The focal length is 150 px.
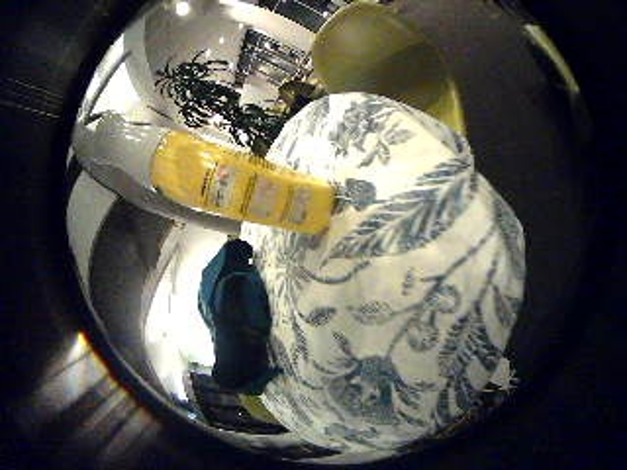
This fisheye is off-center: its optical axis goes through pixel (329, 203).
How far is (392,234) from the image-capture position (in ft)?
0.26

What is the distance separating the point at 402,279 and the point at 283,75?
5.68 meters

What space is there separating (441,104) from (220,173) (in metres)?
0.57

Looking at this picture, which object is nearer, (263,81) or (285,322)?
(285,322)

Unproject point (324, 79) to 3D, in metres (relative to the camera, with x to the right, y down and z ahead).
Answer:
(-0.038, -0.495, 0.528)

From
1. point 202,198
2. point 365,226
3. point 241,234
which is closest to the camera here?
point 202,198

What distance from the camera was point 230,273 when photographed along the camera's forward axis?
0.671 feet

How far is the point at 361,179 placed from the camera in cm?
11.1

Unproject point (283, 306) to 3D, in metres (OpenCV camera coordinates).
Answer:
(-0.063, 0.141, 0.154)

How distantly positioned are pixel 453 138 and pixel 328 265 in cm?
12.7

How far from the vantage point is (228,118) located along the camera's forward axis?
1.48 m

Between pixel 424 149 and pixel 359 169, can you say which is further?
pixel 359 169

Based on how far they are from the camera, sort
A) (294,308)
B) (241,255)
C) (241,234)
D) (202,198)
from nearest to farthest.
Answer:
(202,198) → (294,308) → (241,255) → (241,234)

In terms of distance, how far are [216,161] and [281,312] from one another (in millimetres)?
193

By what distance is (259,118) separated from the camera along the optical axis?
150.0 centimetres

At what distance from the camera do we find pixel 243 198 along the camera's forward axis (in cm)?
7.5

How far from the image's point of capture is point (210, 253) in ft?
13.46

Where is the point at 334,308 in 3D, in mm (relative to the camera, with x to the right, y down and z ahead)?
(1, 85, 94)

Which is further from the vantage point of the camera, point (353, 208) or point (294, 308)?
point (294, 308)

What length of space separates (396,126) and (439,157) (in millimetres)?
42

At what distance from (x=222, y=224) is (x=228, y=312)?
1.68 meters

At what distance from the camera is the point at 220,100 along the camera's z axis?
1307 mm

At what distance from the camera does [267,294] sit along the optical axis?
204 millimetres
